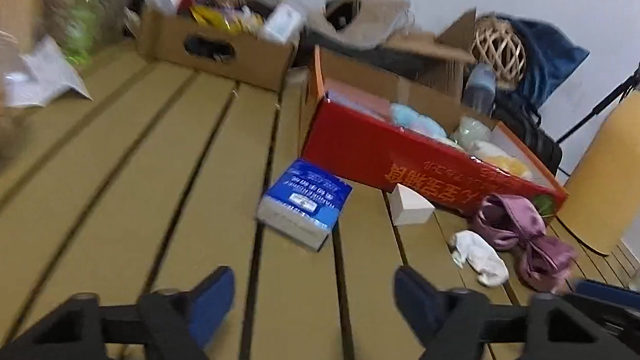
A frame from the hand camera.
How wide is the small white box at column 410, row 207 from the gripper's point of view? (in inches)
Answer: Somewhere near 1.7 inches.
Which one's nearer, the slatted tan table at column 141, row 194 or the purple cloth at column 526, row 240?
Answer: The slatted tan table is closer.
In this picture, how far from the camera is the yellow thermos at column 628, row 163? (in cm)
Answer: I'd estimate 42.2 centimeters.
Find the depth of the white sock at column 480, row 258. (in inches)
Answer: Looks like 13.0 inches.
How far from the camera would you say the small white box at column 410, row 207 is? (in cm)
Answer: It's 34.0 centimeters away.
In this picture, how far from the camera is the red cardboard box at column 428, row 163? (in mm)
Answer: Roughly 365 millimeters from the viewpoint.
